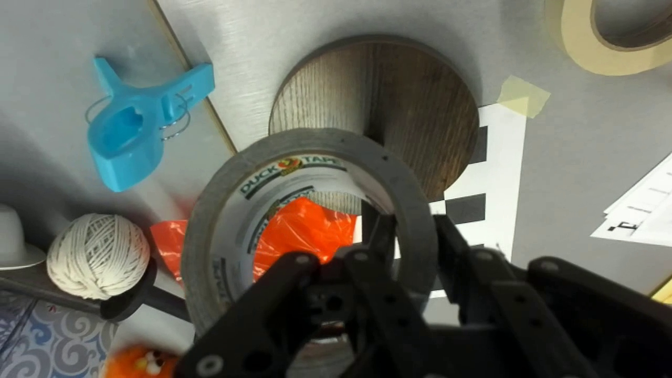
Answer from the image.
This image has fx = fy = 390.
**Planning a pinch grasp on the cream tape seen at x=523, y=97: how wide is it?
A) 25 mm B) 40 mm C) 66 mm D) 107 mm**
A

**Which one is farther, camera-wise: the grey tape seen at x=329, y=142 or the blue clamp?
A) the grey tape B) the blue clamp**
B

